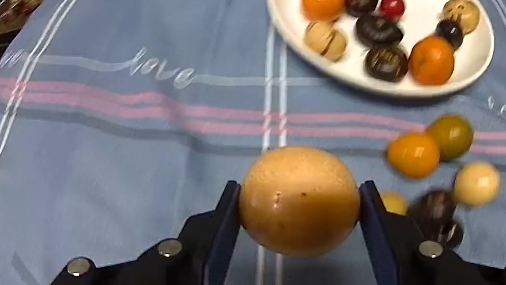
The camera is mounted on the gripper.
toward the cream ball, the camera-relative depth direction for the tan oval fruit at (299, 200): farther
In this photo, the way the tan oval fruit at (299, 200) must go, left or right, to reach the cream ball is right.
